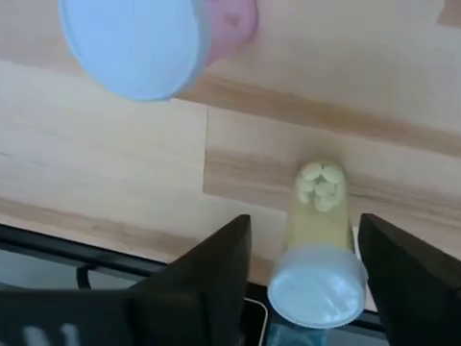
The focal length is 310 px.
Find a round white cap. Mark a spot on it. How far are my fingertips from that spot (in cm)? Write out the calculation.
Where the fingertips would meet: at (307, 229), depth ≈ 10.9 cm
Round white cap: at (139, 39), depth ≈ 5.3 cm
Ahead = object depth - fingertip depth = 5.3 - 10.9 = -5.6 cm
Right of the fingertips ≈ -3.4 cm
Down from the fingertips ≈ -4.2 cm
Total distance = √(ahead² + right² + down²) = √((-5.6)² + (-3.4)² + (-4.2)²) = 7.8 cm
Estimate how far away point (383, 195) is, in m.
0.125
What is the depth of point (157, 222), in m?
0.150
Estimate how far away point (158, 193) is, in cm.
14.1
